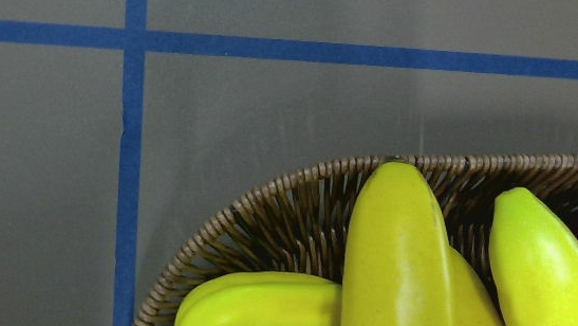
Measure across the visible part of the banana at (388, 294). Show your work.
Real size ≈ 3.6 cm
Opposite edges: (342, 294), (451, 294)
Size in the image = 451 - 342 = 109 px
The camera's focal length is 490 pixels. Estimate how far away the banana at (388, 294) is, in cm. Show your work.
Distance from the camera = focal length · real size / size in the image = 490 · 3.6 / 109 = 16.2 cm
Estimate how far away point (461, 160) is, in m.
0.209
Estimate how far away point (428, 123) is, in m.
0.252
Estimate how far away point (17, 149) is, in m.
0.231
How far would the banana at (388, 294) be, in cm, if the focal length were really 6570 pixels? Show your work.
Distance from the camera = focal length · real size / size in the image = 6570 · 3.6 / 109 = 217.0 cm
